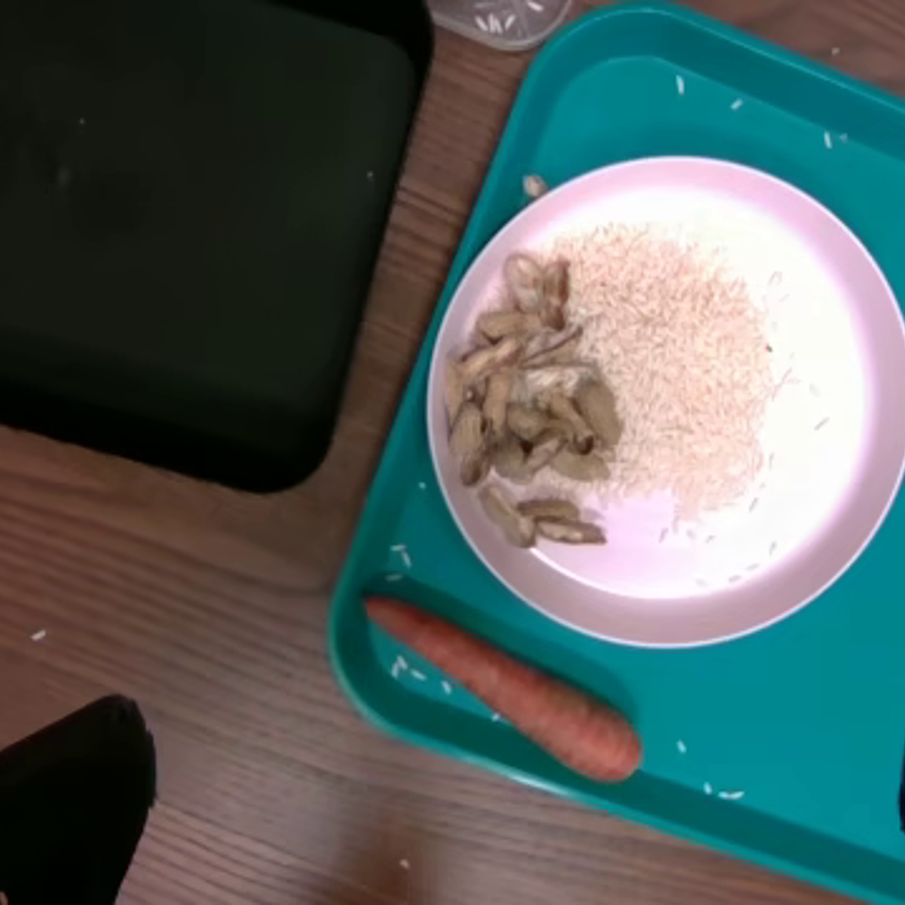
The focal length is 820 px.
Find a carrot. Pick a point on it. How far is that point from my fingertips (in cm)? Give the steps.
Where the fingertips would meet: pixel (522, 743), depth ≈ 9.5 cm
Carrot: pixel (574, 727), depth ≈ 32.0 cm
Ahead = object depth − fingertip depth = 32.0 − 9.5 = 22.5 cm
Right of the fingertips ≈ 1.8 cm
Down from the fingertips ≈ 7.3 cm
Straight-line distance = √(ahead² + right² + down²) = √(22.5² + 1.8² + 7.3²) = 23.7 cm
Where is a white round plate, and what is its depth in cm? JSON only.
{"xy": [692, 581], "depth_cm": 33.6}
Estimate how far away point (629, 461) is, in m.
0.33
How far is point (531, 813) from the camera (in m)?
0.35
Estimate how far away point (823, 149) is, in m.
0.32
